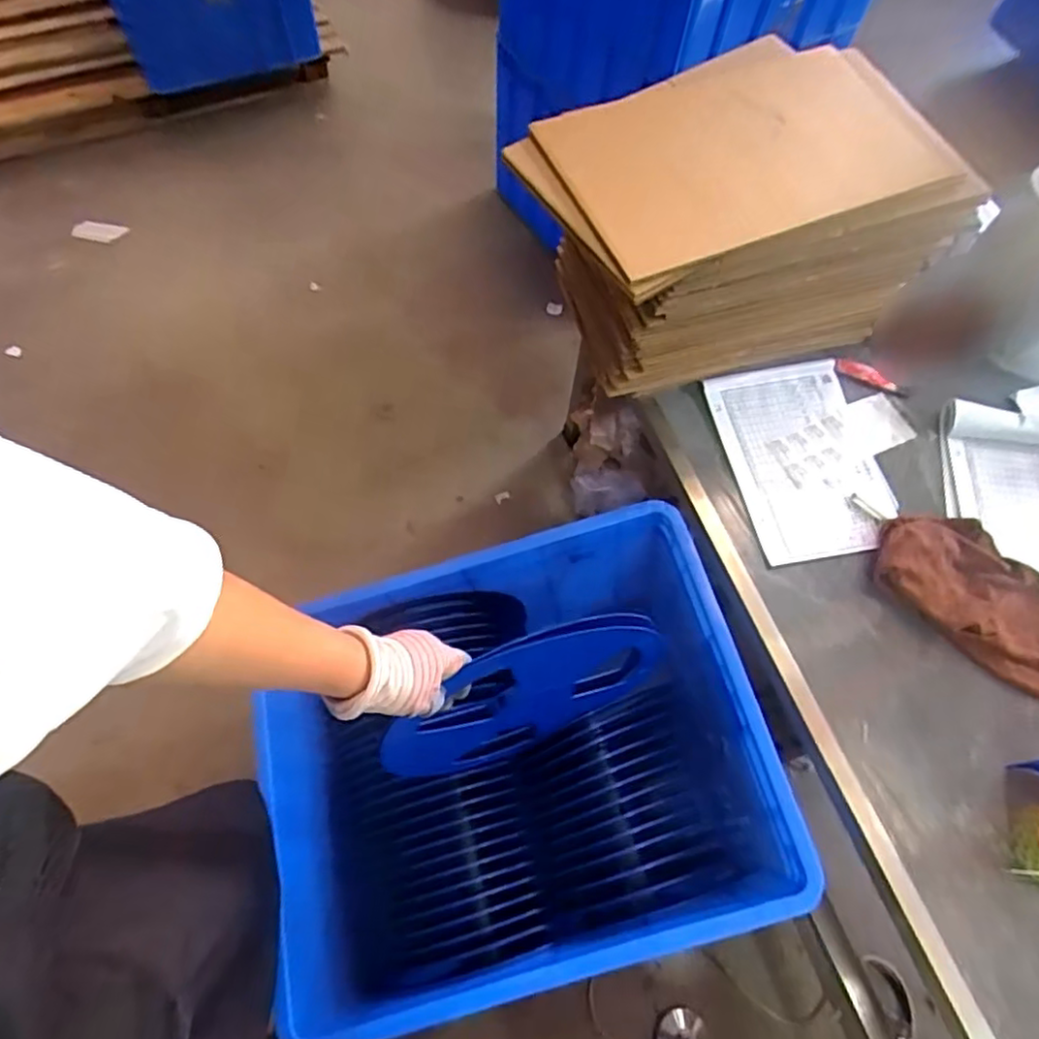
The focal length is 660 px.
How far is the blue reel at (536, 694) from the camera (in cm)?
71.2
